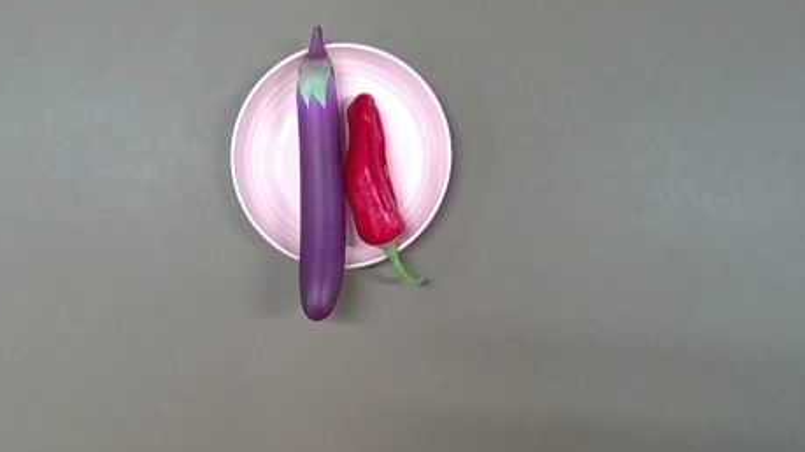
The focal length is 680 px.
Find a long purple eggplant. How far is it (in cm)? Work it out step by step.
Pixel: (318, 104)
Edge pixels: (318, 27), (324, 317)
Size in the image = sqrt((324 - 318)**2 + (317 - 27)**2) = 290 px
Actual size ~ 25.3 cm
Depth = focal length * actual size / size in the image = 680 * 25.3 / 290 = 59.3 cm
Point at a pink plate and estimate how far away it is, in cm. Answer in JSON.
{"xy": [263, 142], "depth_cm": 62.7}
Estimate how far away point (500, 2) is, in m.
0.606
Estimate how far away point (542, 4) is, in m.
0.605
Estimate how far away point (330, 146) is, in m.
0.579
